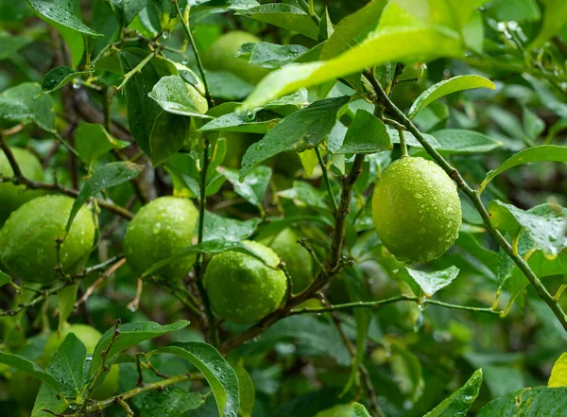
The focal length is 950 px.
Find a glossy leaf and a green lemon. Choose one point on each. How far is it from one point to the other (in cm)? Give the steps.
Glossy leaf: pixel (206, 250), depth ≈ 71.3 cm
Green lemon: pixel (416, 210), depth ≈ 63.0 cm
Difference in the image plane ≈ 14.9 cm
Depth difference = 71.3 - 63.0 = 8.3 cm
Straight-line distance = √(difference in the image plane² + depth difference²) = √(14.9² + 8.3²) = 17.1 cm
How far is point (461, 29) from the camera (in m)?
0.49
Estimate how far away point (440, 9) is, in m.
0.49
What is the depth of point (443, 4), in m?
0.49
